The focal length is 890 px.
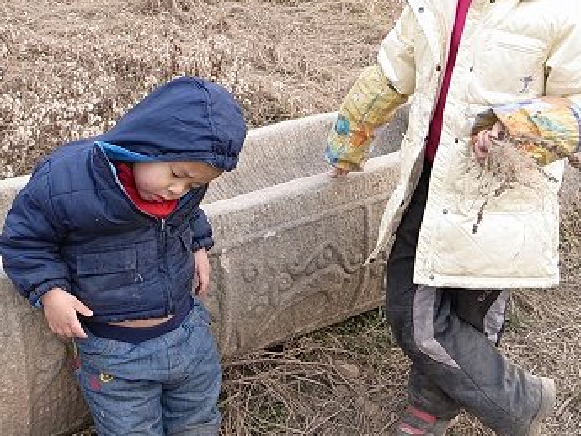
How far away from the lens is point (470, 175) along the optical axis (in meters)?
2.08

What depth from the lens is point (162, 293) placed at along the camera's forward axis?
1981mm

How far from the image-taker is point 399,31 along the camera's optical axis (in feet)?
7.49

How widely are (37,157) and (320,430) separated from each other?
5.10ft

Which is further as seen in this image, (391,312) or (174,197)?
(391,312)

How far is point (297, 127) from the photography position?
124 inches

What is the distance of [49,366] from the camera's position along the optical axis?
2.09m

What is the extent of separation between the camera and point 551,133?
1.89 meters

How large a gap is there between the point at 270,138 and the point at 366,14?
3.31m

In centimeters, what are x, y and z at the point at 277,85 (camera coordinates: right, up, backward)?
(-7, 66, -439)

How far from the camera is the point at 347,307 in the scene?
112 inches

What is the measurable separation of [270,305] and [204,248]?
1.39ft

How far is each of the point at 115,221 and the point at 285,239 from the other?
2.43 ft

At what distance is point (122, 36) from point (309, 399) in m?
2.99

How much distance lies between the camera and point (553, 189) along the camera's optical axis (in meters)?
2.14

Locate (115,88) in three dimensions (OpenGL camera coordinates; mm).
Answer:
(-789, 584, -3968)

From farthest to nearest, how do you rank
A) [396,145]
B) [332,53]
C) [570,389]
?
[332,53] > [396,145] > [570,389]

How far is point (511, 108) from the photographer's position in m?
1.93

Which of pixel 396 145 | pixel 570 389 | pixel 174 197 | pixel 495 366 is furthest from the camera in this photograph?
pixel 396 145

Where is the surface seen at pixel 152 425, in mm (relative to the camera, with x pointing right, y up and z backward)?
(-317, -473, -2057)

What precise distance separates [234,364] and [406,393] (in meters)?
0.53

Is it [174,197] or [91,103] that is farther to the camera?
[91,103]

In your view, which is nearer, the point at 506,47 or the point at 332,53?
the point at 506,47
